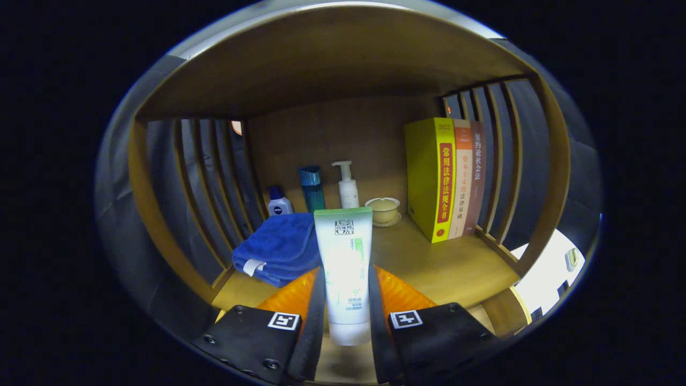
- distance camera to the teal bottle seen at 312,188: 53.8 cm
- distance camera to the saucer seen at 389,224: 54.7 cm
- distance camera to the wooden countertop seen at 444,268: 32.9 cm
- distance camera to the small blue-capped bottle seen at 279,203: 55.9 cm
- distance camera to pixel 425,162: 40.7 cm
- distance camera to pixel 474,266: 30.1 cm
